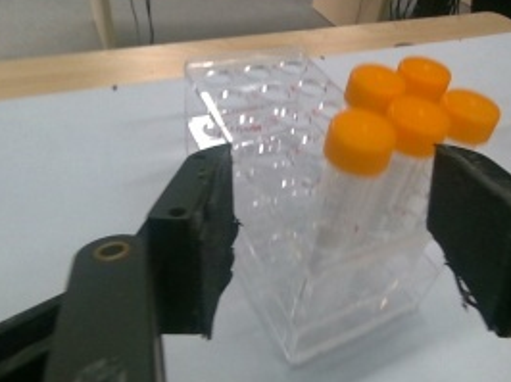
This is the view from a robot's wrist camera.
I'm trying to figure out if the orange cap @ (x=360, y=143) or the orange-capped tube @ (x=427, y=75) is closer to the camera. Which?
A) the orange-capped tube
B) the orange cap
B)

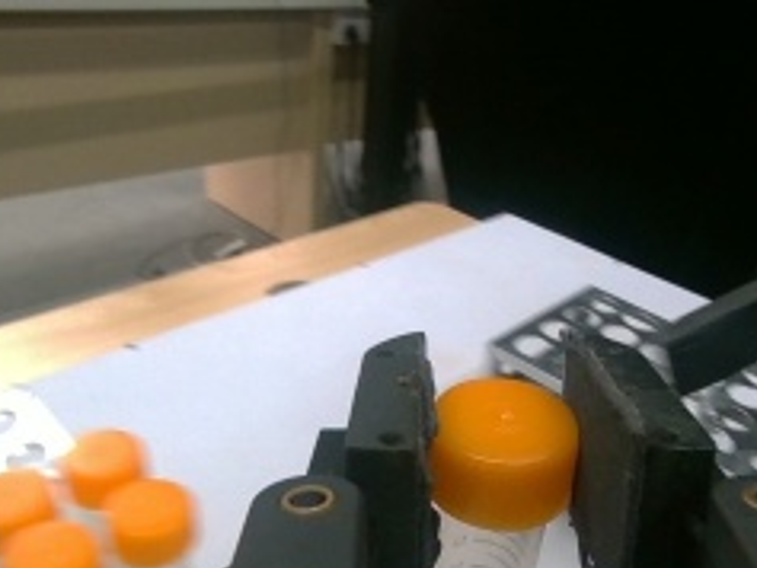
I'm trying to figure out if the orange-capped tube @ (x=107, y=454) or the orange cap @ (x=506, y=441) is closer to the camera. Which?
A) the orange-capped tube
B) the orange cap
B)

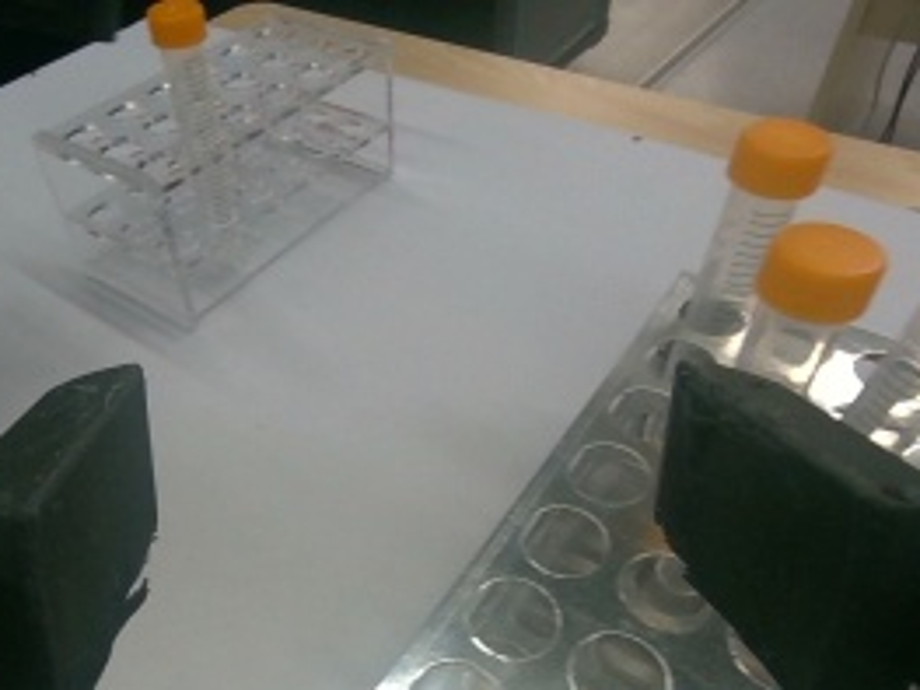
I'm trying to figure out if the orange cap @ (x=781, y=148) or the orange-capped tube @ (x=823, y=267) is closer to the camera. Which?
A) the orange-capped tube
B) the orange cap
A)

